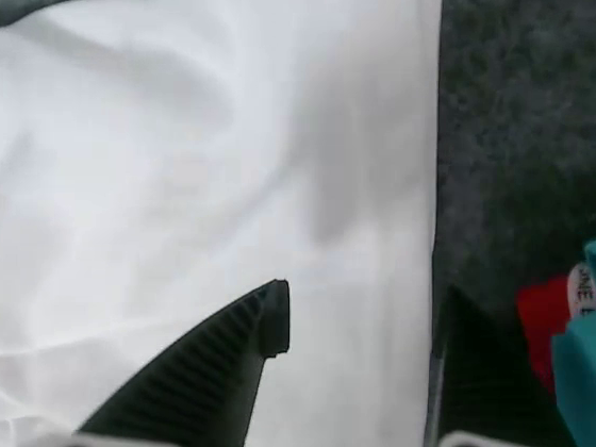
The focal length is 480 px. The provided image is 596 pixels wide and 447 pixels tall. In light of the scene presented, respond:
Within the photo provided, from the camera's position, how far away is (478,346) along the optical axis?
100 mm

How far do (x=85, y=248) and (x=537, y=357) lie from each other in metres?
0.137

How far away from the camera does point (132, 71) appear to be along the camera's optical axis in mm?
131

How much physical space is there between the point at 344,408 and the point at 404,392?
23 mm

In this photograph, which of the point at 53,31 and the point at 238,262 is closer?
the point at 53,31

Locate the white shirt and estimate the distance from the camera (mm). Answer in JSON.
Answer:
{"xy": [181, 174], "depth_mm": 142}

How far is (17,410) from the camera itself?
7.30 inches

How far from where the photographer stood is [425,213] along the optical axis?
14.3 centimetres

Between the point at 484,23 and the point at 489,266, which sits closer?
the point at 484,23

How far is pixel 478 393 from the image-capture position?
8.8cm

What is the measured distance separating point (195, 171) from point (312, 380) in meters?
0.085

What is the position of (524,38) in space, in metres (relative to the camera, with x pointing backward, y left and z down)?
(-0.121, -0.058, -0.047)

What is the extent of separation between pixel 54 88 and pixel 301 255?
0.084 metres

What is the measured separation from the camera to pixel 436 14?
0.120 meters

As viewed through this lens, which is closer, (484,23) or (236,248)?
(484,23)

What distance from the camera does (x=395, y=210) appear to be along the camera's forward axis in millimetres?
143

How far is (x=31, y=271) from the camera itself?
15.9cm

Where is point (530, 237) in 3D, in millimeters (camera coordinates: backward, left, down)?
(-144, -71, 4)
